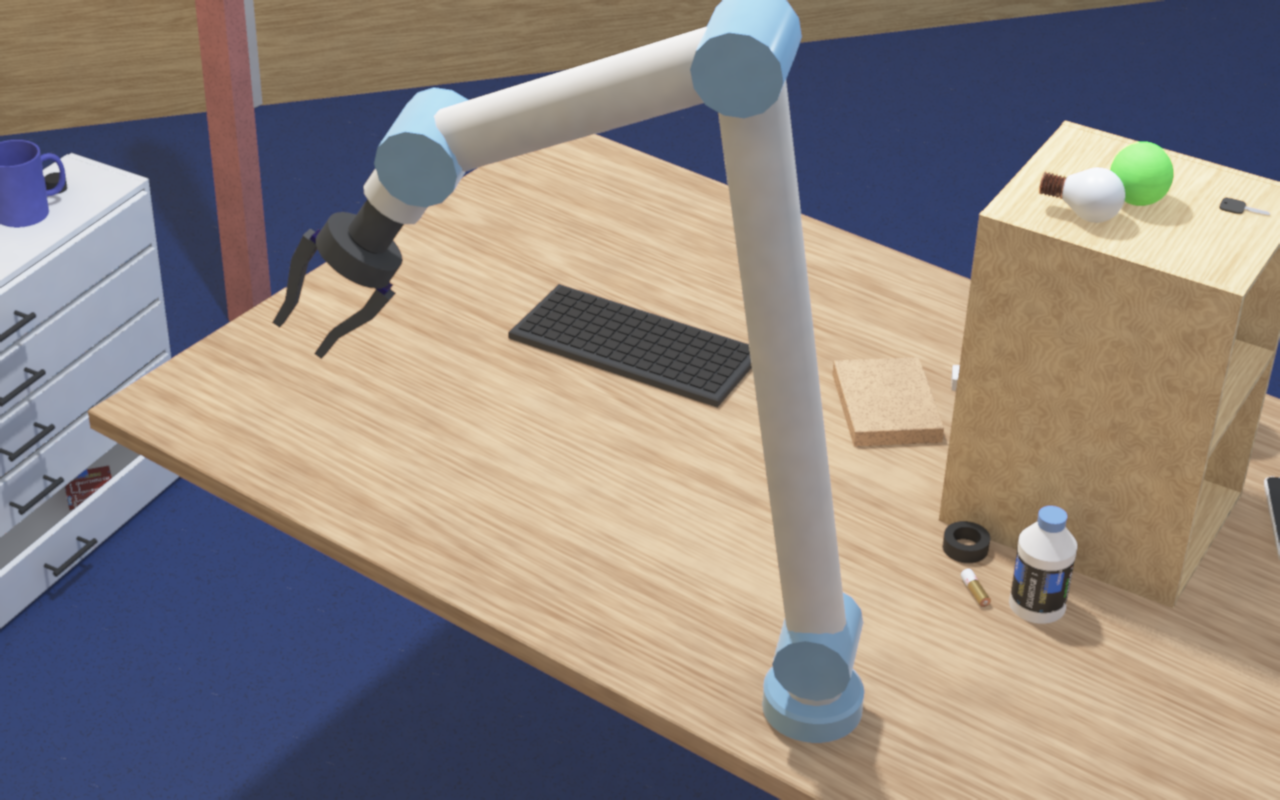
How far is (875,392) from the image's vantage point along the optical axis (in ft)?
8.878

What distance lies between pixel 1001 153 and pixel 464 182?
2177 millimetres

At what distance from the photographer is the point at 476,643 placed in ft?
11.974

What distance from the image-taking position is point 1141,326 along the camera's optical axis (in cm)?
226.4

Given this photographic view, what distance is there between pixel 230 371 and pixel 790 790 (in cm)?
96.0

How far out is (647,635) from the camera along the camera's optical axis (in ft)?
7.792

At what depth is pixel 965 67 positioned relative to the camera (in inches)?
210.40

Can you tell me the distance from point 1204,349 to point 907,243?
8.091ft

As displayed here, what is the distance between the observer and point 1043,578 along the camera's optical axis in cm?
236.7

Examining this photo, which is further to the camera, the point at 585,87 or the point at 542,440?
the point at 542,440

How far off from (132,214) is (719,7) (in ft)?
6.695

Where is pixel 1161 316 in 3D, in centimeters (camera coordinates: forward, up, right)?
(224.6, 8.6, 53.4)

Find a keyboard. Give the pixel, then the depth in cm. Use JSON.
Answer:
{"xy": [635, 344], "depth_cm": 278.9}

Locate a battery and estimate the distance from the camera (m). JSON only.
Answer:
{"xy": [975, 588], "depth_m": 2.430}

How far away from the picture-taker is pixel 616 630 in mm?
2380

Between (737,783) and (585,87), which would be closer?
(585,87)

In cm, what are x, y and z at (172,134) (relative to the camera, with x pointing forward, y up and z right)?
(499.2, 60.5, -106.5)

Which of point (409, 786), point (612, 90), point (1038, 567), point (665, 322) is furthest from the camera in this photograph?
point (409, 786)

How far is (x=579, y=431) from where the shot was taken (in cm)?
266.7
